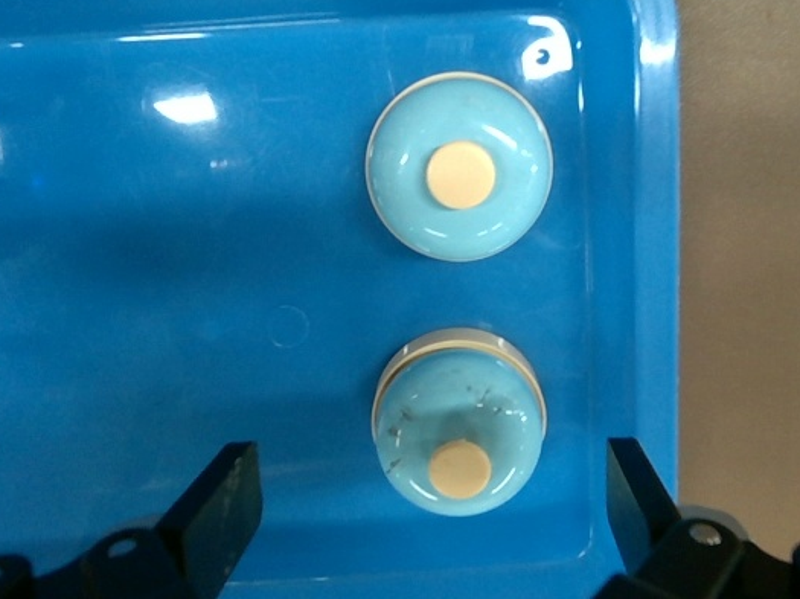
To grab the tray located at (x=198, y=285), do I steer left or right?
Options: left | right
left
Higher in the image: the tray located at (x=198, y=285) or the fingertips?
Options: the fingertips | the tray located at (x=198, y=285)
the tray located at (x=198, y=285)
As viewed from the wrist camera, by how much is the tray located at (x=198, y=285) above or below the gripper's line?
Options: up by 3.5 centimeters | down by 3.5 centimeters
up by 3.5 centimeters
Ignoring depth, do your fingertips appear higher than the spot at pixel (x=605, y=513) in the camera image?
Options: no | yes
yes
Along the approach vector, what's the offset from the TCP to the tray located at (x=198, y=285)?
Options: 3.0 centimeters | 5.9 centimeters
5.9 centimeters
